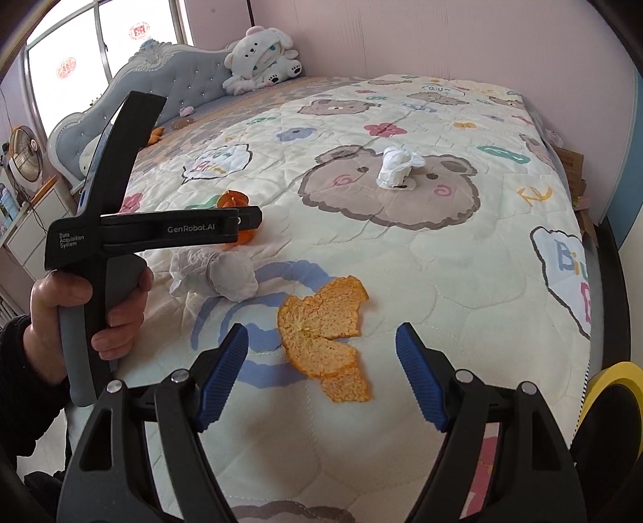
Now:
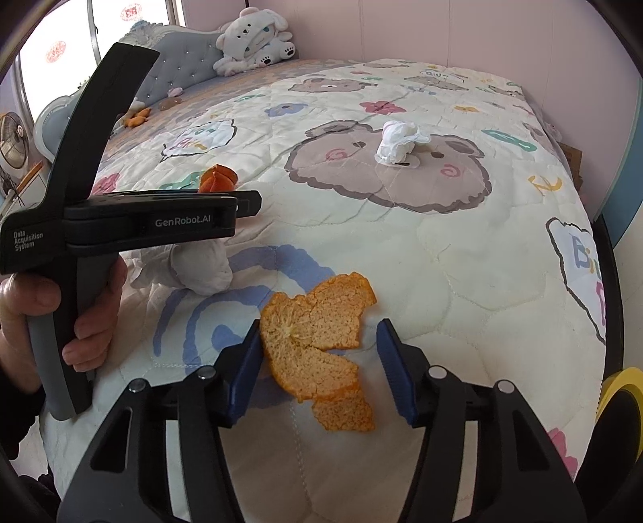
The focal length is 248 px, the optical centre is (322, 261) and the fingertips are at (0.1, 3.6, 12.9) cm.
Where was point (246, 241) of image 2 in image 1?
[269, 257]
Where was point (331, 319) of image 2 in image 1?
[335, 313]
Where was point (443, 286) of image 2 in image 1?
[430, 289]
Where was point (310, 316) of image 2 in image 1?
[318, 313]
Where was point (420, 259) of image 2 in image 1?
[410, 268]
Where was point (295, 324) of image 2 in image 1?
[306, 320]
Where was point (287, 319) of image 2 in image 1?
[299, 316]
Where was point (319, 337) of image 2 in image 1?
[326, 329]
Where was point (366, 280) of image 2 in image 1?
[359, 281]
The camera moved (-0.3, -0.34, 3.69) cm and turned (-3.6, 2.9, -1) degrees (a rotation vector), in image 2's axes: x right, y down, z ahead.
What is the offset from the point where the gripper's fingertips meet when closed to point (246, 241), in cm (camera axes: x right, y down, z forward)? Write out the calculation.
In image 1: (269, 257)
Lens distortion: small
Corrected for the turn = (269, 257) rotated by (3.6, -2.9, 1) degrees = (256, 240)
Shift in x = 256 − 246 = 10 px
Pixels from centre = 256 − 322 = -66 px
Depth = (focal length × move right − pixels from centre × move ahead) / shift = (248 × (-0.3) − (-66) × 3.69) / 10 = (-74.4 − (-243.54)) / 10 = 169.14 / 10 = 16.9 cm
Right of the camera ≈ -5.4 cm
Down from the camera ≈ -1.4 cm
From the fingertips = (right, down, depth) − fingertips = (-5.4, -1.4, 16.9) − (0.1, 3.6, 12.9) = (-5.5, -5.0, 4.0) cm
Between the fingers? no
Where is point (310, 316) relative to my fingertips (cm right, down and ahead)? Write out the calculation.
In image 1: (318, 313)
Lens distortion: small
Corrected for the turn = (318, 313) rotated by (3.6, -2.9, 1) degrees = (305, 297)
Shift in y = 297 − 316 = -19 px
Pixels from centre = 297 − 261 = 36 px
Depth = (focal length × move down − pixels from centre × move ahead) / shift = (248 × (-0.34) − 36 × 3.69) / (-19) = (-84.32 − 132.84) / (-19) = -217.16 / (-19) = 11.4 cm
Right of the camera = (x − centre x) × depth / focal length = (310 − 322) × 11.4 / 248 = -0.6 cm
Down from the camera = (y − centre y) × depth / focal length = (316 − 261) × 11.4 / 248 = 2.5 cm
From the fingertips = (right, down, depth) − fingertips = (-0.6, 2.5, 11.4) − (0.1, 3.6, 12.9) = (-0.7, -1.1, -1.5) cm
Between the fingers? maybe
